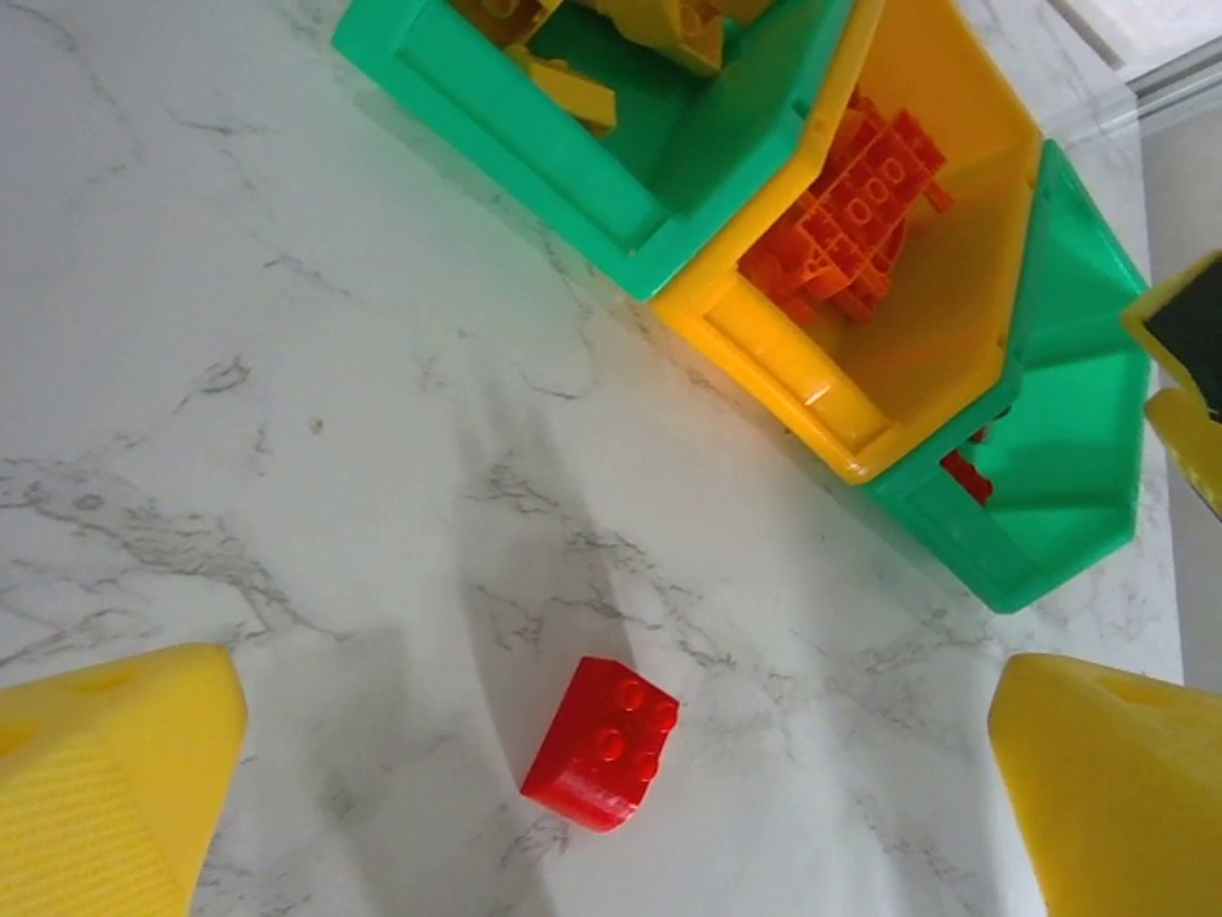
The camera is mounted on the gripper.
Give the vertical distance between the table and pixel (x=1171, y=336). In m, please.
0.13

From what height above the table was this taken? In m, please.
0.22

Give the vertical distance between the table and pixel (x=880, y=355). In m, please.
0.03

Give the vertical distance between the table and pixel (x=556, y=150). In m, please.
0.04

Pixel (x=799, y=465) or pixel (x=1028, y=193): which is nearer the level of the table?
pixel (x=799, y=465)

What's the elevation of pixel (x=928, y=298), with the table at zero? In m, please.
0.05

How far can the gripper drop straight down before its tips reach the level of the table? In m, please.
0.14

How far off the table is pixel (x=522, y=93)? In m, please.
0.04

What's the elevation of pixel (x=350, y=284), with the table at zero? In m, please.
0.00

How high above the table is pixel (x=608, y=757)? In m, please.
0.02

